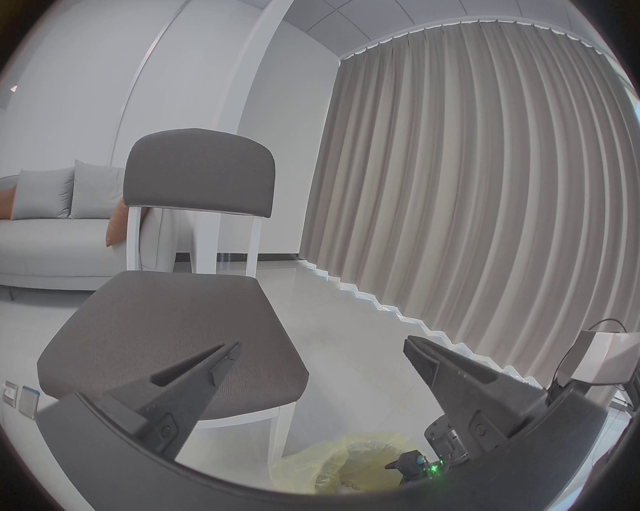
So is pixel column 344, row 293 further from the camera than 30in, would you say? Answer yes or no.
Yes
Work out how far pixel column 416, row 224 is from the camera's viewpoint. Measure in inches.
49.4in
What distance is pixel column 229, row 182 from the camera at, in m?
0.390m
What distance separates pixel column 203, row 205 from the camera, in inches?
14.8in
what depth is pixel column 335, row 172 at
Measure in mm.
1855mm
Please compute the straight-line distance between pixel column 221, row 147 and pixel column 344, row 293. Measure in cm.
144.4cm
